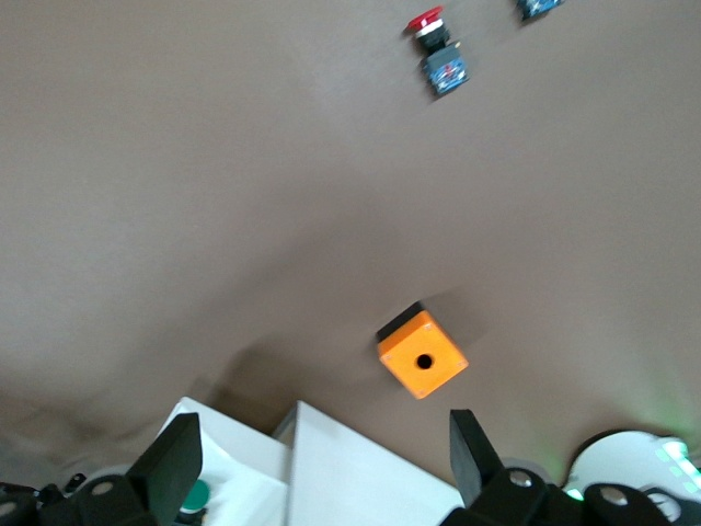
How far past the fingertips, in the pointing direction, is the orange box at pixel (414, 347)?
32 centimetres.
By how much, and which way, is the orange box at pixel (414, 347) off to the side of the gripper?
Right 8 centimetres.
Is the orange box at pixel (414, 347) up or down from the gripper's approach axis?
Down.
